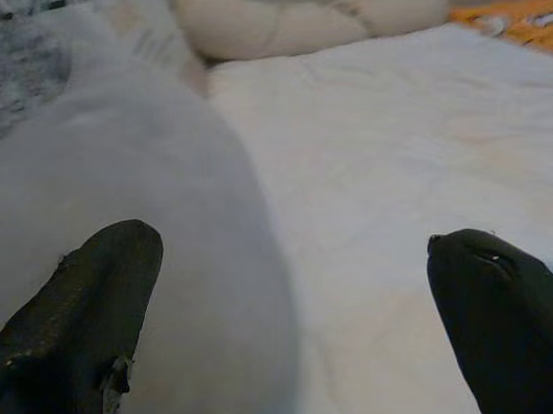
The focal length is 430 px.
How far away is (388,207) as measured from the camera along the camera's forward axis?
511 mm

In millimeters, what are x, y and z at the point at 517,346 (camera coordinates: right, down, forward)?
(39, 23, 71)

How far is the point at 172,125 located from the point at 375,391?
24.3 cm

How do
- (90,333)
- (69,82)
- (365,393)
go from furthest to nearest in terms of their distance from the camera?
(69,82), (365,393), (90,333)

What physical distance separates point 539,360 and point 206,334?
160 mm

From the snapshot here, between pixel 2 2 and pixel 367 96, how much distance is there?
629 millimetres

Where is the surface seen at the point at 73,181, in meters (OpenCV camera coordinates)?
(-0.100, -0.012, 0.206)

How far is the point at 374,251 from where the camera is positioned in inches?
17.51

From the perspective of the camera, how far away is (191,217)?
23.6cm

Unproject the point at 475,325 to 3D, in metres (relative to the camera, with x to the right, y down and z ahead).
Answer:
(0.038, 0.022, 0.082)

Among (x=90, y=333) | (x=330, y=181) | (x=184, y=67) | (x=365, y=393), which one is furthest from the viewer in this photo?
(x=184, y=67)

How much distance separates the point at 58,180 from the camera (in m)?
0.204

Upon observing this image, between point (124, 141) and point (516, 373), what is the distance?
231mm

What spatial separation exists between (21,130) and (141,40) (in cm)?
49.1

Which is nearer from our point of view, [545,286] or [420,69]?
[545,286]

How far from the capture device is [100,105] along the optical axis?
0.276 meters

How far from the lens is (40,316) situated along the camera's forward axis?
0.062 meters

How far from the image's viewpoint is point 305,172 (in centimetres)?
60.3

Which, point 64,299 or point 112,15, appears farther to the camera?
point 112,15

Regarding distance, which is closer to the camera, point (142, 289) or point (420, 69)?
point (142, 289)

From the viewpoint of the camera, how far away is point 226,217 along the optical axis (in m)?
0.261

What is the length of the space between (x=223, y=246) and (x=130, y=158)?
73 mm

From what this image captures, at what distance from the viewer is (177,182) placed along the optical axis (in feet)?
0.820
